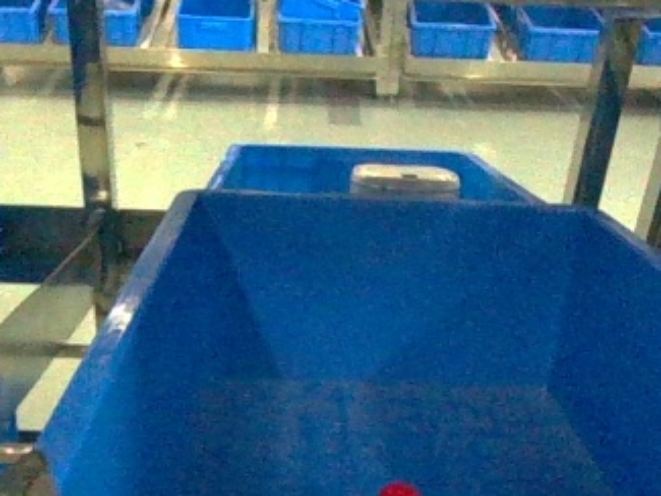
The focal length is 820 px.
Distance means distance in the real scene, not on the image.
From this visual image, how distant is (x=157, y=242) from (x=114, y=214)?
22.95 inches

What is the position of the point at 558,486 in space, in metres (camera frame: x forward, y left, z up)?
(0.597, -0.169, -0.178)

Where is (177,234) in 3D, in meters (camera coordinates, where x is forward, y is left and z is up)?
(0.571, 0.108, 0.009)

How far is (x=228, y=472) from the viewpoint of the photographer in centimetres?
58.5

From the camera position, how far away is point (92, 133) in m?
1.06

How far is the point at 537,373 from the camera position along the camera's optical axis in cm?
74.2

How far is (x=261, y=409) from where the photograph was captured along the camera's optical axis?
2.201ft

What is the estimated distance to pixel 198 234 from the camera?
0.65 meters

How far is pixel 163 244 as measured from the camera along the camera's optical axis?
54.8cm

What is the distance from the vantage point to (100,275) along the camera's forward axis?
1.06 meters

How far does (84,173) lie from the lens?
3.538ft

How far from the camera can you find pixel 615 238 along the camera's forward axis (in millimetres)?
643

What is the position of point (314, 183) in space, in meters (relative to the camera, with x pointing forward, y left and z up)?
(1.127, 0.024, 0.087)
